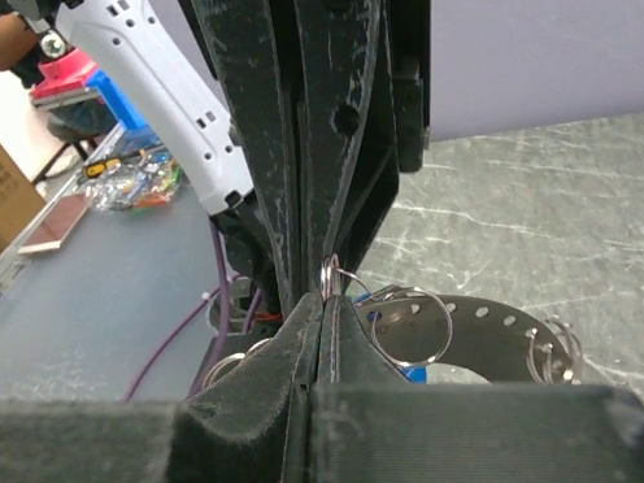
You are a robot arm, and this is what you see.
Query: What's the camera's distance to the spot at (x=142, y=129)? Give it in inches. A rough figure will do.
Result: The camera is 41 inches from the spot at (x=142, y=129).
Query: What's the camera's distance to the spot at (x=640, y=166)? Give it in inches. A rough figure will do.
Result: The camera is 22 inches from the spot at (x=640, y=166).
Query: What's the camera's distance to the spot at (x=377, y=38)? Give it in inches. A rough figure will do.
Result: The camera is 6 inches from the spot at (x=377, y=38).
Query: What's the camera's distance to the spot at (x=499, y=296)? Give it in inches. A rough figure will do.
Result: The camera is 20 inches from the spot at (x=499, y=296).
